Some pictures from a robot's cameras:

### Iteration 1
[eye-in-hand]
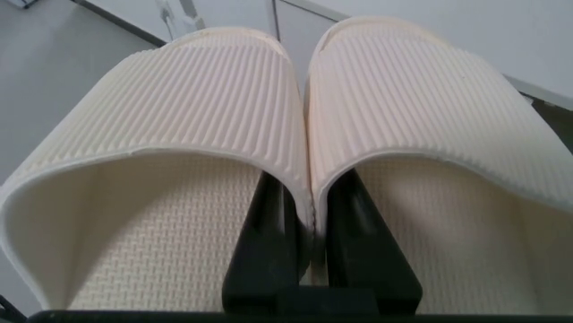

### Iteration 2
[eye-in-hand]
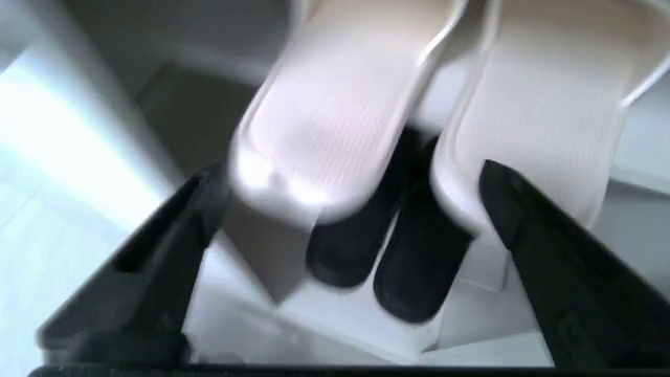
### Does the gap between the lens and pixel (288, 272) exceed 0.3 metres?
yes

